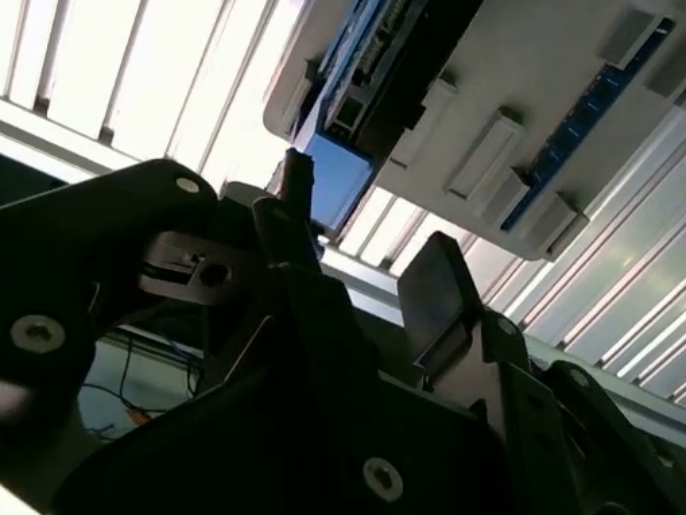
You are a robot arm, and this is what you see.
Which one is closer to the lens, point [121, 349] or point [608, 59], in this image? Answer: Point [608, 59]
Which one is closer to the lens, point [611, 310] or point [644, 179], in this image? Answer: Point [644, 179]
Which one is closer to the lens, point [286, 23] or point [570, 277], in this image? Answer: Point [286, 23]
